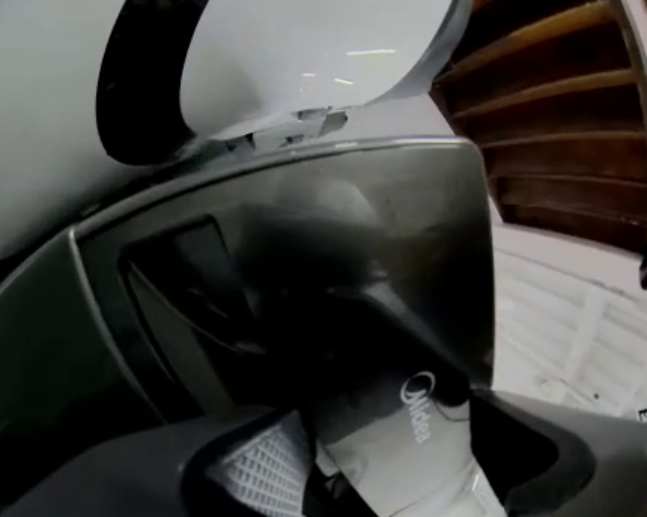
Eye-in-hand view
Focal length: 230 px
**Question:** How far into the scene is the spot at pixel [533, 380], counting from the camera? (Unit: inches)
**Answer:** 57 in, roughly.

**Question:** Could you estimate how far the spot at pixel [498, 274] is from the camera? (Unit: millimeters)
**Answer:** Roughly 1877 mm.

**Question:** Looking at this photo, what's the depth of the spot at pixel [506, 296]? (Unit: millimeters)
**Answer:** About 1823 mm from the camera.

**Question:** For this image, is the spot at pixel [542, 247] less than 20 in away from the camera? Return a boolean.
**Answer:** false

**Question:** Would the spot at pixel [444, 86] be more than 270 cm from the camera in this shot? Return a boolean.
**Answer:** false

